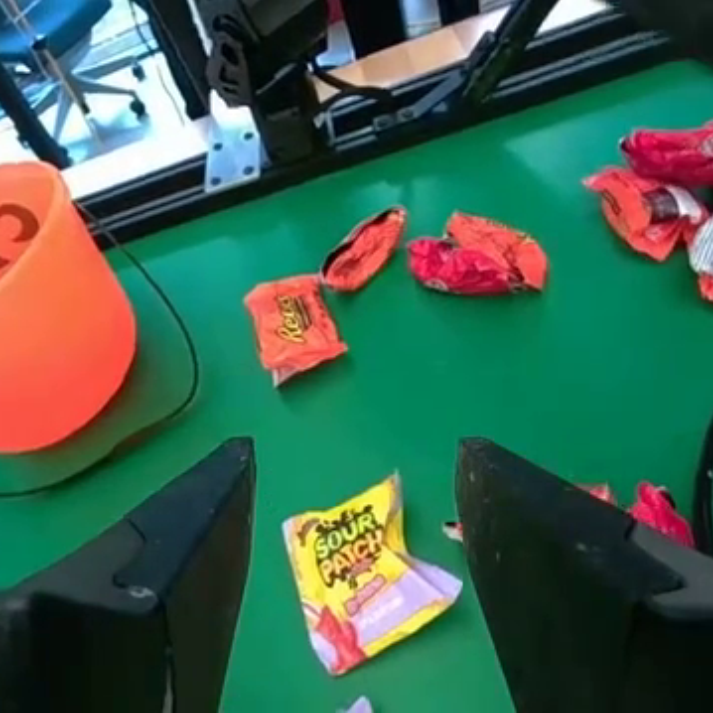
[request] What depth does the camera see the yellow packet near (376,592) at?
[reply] about 0.289 metres
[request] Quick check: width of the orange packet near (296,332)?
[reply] about 0.047 metres
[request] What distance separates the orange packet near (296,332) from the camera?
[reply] about 0.406 metres
